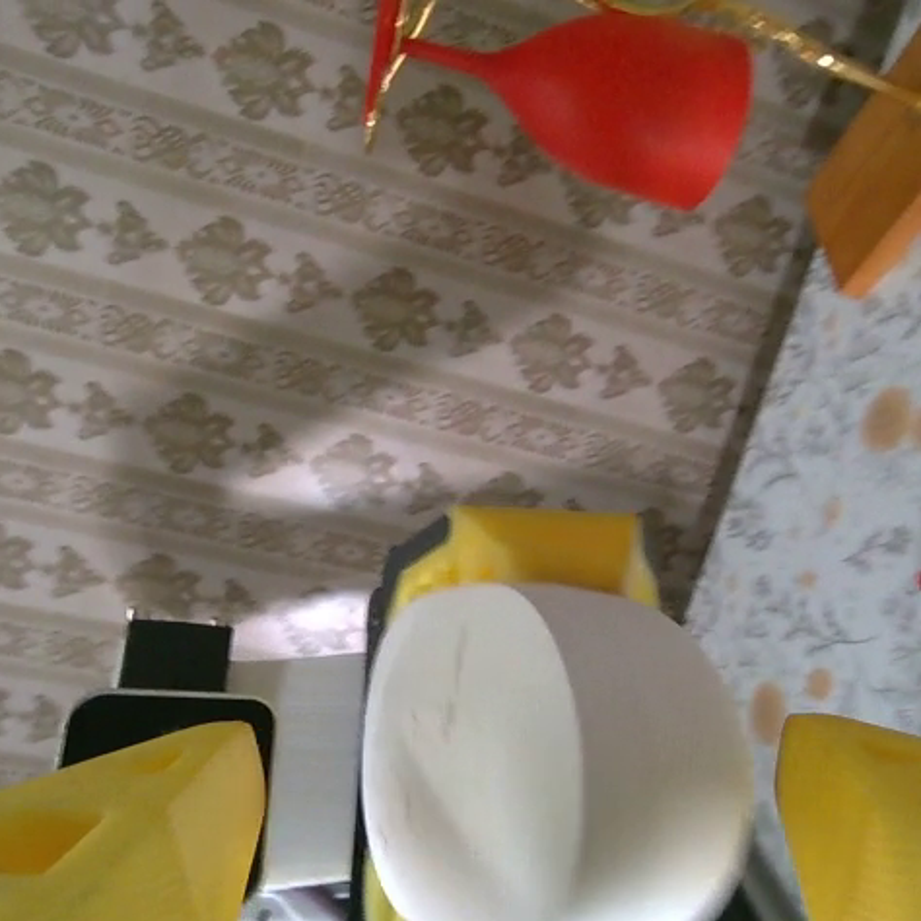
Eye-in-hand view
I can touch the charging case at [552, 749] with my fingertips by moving zero centimetres to the right, two centimetres up and two centimetres back.
